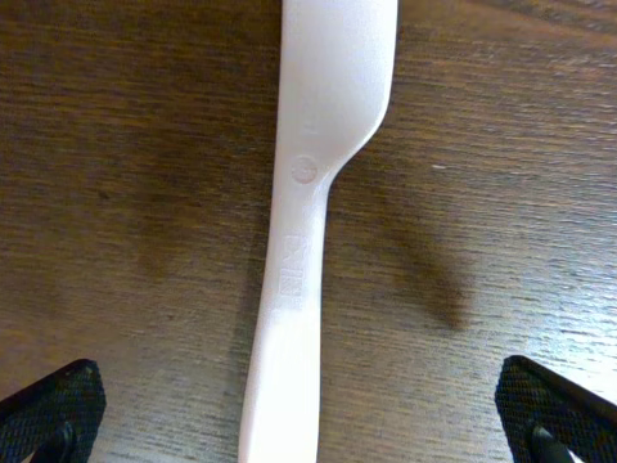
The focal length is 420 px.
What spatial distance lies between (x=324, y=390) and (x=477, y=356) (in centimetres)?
4.2

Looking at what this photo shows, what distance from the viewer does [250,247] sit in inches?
3.99

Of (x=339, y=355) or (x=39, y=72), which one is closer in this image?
(x=39, y=72)

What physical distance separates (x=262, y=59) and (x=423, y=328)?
75 millimetres

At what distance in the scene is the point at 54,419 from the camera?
77 millimetres

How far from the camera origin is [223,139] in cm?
9.3

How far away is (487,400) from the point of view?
0.373ft

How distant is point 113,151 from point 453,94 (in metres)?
0.076

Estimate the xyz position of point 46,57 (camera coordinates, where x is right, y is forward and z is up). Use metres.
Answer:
(-0.057, 0.089, 0.038)

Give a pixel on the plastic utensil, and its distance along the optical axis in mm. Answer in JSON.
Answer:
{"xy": [309, 232], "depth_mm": 94}

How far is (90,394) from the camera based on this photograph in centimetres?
9.0

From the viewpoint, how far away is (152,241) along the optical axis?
0.102 meters

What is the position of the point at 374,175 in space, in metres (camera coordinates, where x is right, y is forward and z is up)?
(0.015, 0.094, 0.013)

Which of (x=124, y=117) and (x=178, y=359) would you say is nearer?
(x=124, y=117)

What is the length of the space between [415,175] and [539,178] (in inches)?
1.07

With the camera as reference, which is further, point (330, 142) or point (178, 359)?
point (178, 359)

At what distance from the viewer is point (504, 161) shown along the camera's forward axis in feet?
0.301

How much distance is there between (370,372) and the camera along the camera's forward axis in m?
0.112
